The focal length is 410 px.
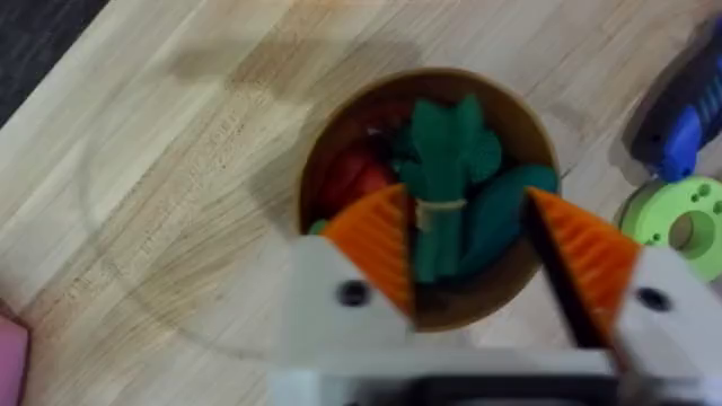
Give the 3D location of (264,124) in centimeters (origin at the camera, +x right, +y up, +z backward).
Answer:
(-6.8, 6.0, -30.0)

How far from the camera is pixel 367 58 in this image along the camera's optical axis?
0.305 m

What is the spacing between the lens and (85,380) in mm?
297

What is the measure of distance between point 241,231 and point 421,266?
0.138 metres

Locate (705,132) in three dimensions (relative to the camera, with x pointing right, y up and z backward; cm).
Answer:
(24.8, 5.3, -29.3)

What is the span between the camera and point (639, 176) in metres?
0.329

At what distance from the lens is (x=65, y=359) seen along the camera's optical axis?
0.295 meters

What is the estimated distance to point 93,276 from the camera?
0.965 feet

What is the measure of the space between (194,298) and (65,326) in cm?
9.1

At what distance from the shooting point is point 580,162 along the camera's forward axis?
12.75 inches

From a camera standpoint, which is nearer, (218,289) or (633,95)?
(218,289)

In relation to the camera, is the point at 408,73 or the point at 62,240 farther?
the point at 62,240

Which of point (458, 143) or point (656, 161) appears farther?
point (656, 161)

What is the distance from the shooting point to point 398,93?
23.2 cm

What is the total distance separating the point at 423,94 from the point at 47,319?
0.302 m

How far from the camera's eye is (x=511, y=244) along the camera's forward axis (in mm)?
233

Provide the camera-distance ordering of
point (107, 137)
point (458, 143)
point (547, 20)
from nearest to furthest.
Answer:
1. point (458, 143)
2. point (107, 137)
3. point (547, 20)

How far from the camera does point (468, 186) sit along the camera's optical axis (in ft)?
0.784

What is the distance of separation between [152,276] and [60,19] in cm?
88.3

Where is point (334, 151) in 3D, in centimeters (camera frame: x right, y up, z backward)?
(-1.4, 3.3, -24.7)

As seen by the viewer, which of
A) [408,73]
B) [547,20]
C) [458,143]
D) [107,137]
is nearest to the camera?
[408,73]

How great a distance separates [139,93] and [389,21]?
0.188 meters

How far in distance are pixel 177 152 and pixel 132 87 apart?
55mm
